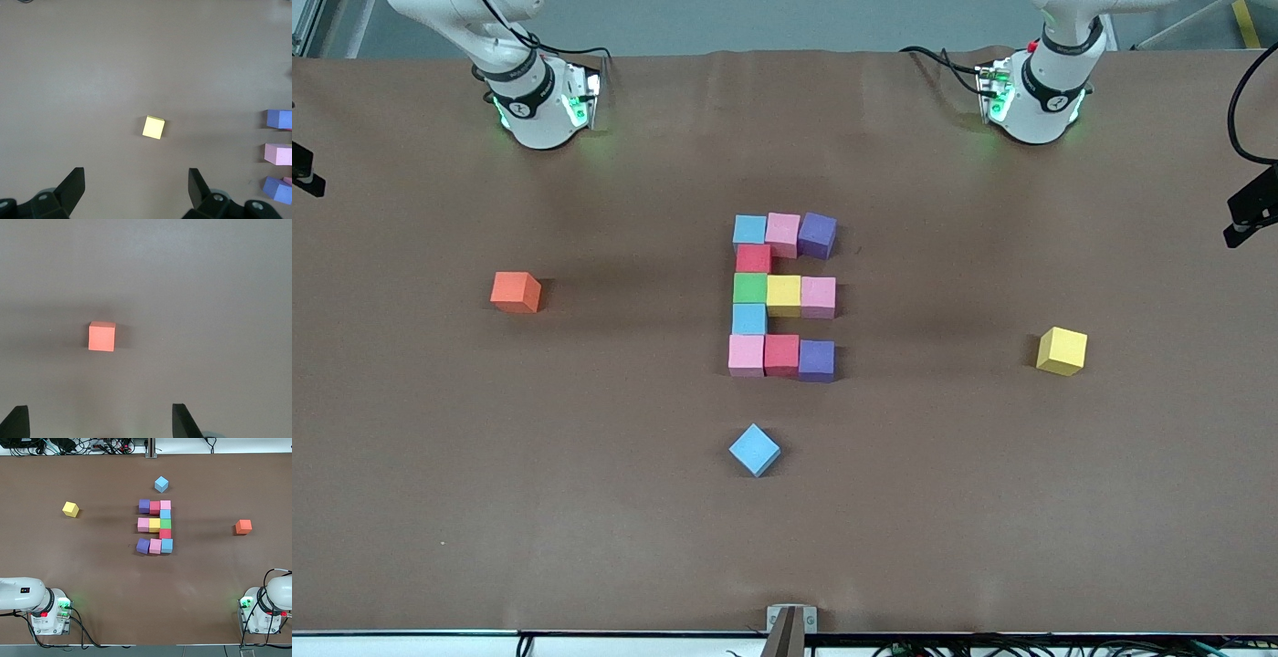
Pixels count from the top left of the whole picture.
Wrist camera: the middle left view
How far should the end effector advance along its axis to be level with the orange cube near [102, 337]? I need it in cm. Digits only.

42.4

